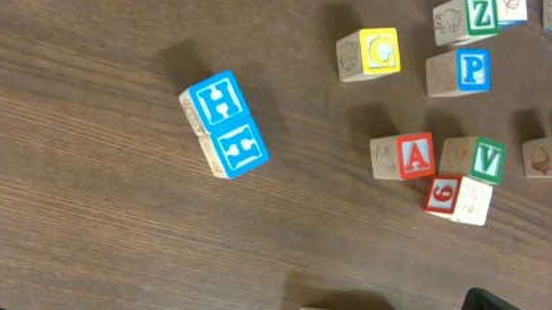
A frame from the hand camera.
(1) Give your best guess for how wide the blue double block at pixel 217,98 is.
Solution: approx. 3.0 cm
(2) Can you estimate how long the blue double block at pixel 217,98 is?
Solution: approx. 6.1 cm
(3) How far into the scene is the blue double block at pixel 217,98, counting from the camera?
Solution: approx. 25.9 cm
